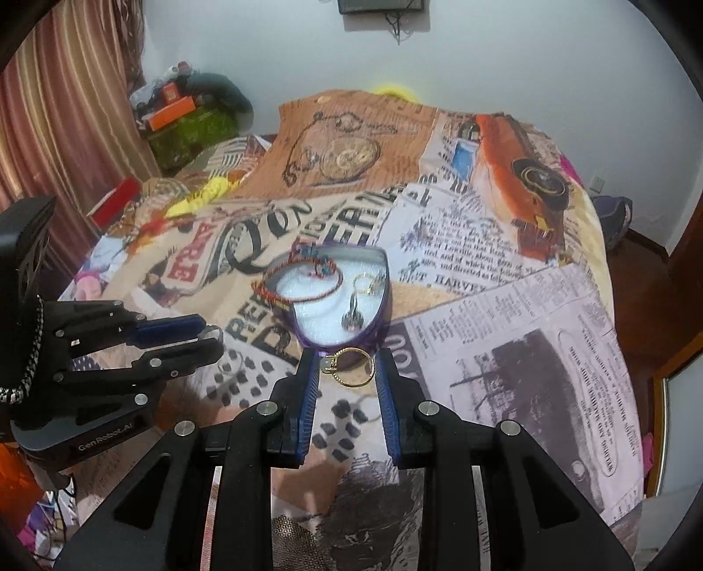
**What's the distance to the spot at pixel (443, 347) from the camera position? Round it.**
0.19 meters

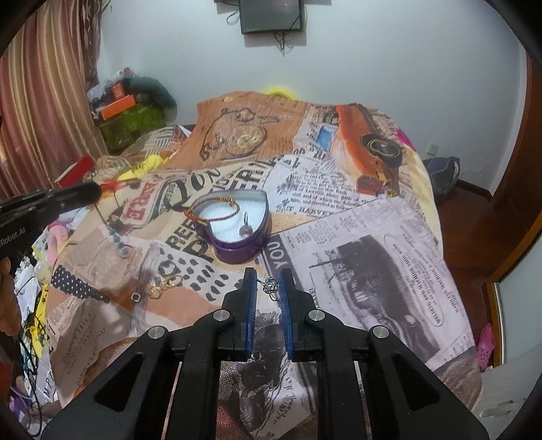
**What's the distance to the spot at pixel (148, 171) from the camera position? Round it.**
0.60 meters

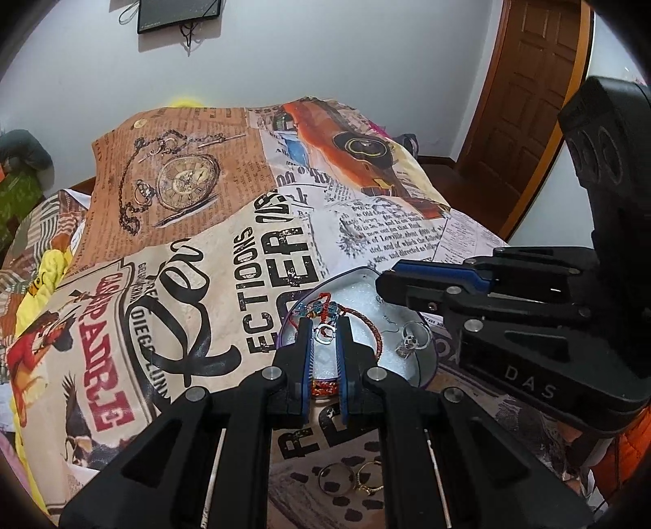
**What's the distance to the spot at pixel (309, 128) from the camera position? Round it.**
0.60 meters

